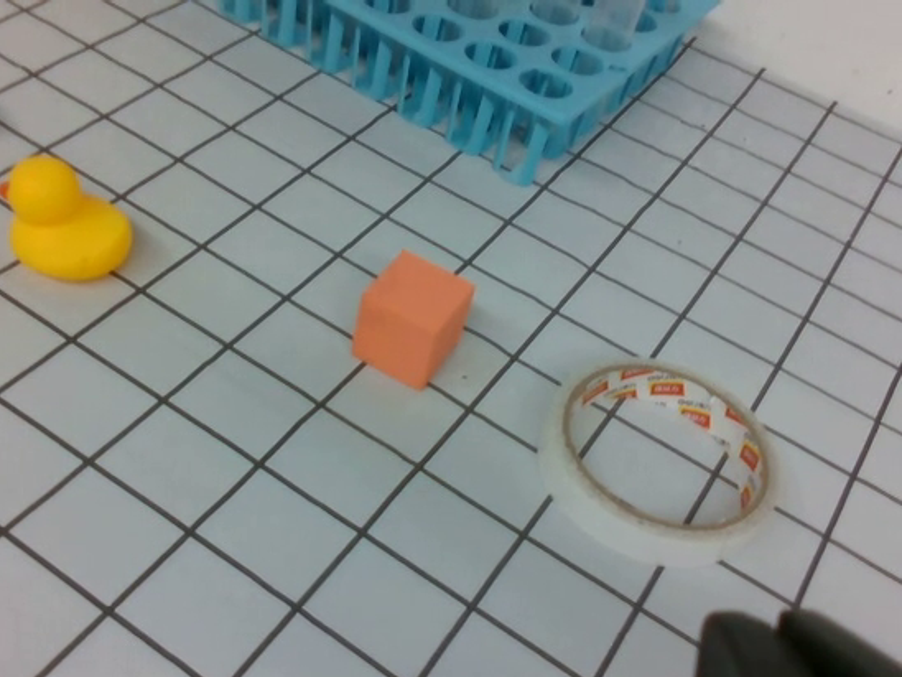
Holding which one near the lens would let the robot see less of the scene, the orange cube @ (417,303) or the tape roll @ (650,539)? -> the tape roll
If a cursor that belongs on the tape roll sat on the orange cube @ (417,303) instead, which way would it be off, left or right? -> left
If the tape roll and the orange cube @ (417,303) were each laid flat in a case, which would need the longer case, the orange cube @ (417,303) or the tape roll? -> the tape roll
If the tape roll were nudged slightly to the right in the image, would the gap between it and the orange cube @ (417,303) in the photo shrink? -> no
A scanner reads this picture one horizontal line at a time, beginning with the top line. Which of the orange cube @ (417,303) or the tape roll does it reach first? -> the orange cube
